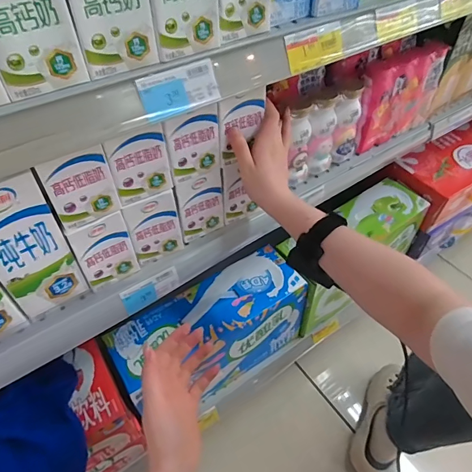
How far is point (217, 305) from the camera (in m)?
0.651
